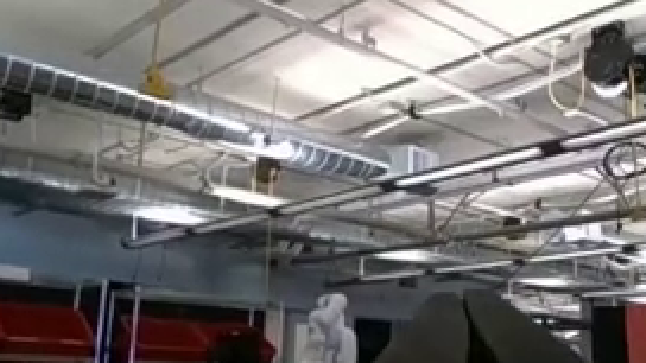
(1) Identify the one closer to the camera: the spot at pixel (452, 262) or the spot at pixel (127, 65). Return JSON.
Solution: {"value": "spot at pixel (127, 65)"}
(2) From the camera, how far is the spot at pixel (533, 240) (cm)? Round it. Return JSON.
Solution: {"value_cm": 519}
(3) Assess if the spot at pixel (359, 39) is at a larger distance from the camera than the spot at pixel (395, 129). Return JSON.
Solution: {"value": false}
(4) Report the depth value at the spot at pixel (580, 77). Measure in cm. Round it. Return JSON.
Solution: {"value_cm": 411}
